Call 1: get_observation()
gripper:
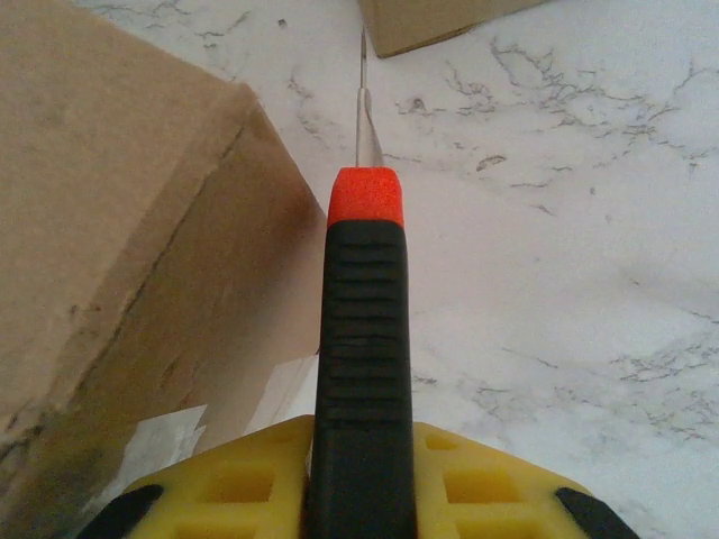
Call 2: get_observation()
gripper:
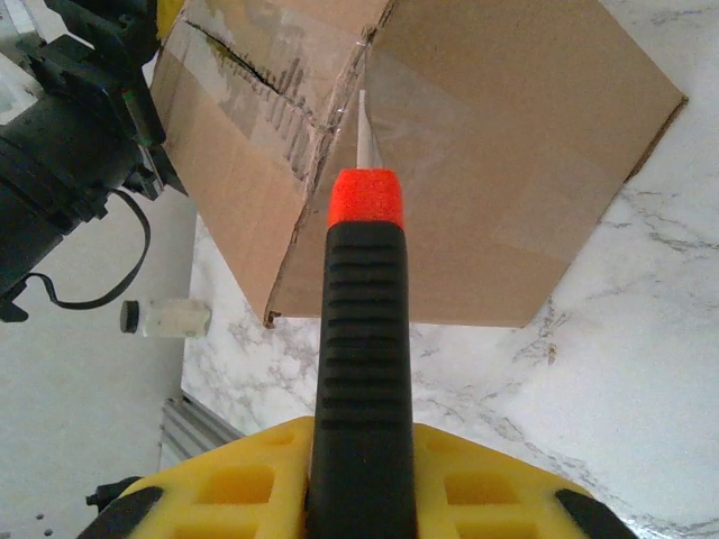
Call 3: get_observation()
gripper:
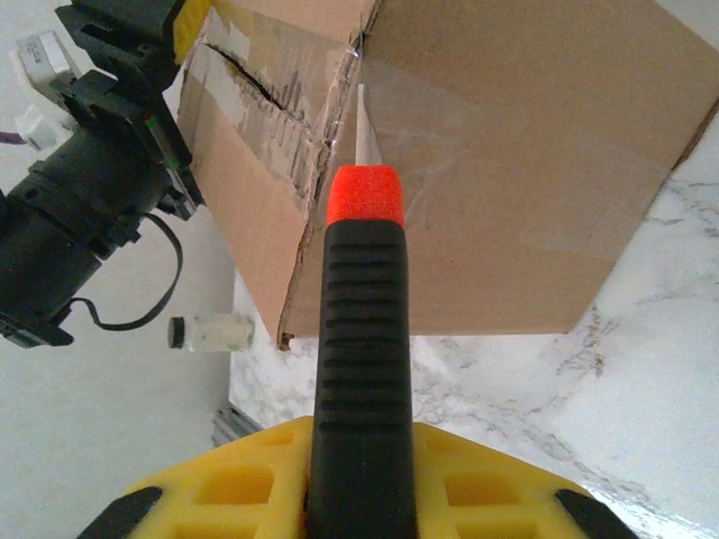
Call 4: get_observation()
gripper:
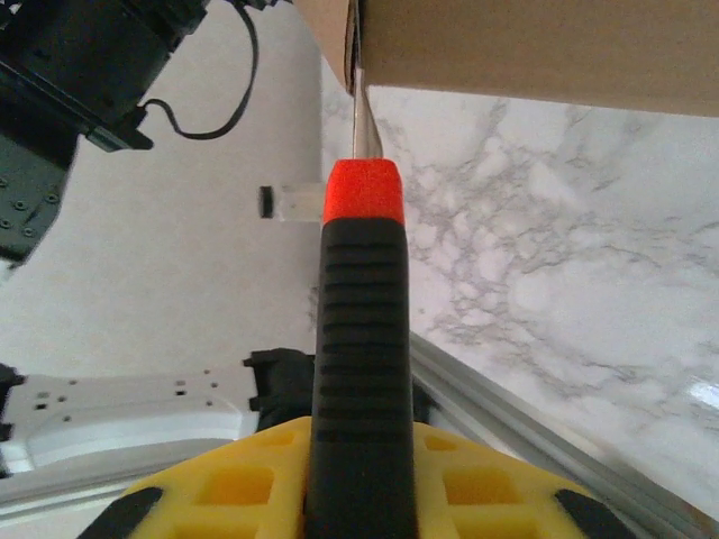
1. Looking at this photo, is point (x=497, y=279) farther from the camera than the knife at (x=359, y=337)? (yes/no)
Yes.
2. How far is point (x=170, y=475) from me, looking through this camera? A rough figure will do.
Approx. 3 in.
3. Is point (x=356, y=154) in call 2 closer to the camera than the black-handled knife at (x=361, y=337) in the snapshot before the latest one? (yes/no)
No.
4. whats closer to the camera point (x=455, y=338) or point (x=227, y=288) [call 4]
Point (x=455, y=338).
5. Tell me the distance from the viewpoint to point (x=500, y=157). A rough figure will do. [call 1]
Approx. 8 in.
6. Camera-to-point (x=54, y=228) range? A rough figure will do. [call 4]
Approx. 24 in.
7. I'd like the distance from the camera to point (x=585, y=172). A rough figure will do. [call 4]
Approx. 9 in.
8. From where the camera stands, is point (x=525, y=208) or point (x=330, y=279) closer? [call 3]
Point (x=330, y=279).
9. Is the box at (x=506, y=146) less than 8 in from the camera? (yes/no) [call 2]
Yes.
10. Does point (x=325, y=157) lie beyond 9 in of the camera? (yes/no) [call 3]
No.
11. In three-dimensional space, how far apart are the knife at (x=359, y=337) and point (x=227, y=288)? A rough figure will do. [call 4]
Approx. 27 in.
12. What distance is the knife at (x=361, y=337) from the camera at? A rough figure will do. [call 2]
Approx. 3 in.
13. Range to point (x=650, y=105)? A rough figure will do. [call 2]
Approx. 7 in.
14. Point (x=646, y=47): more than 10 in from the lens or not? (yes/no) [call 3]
No.
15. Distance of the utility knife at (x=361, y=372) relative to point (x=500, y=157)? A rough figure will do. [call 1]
Approx. 7 in.
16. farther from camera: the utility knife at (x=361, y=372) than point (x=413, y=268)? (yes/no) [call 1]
No.
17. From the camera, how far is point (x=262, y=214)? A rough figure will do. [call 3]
Approx. 6 in.
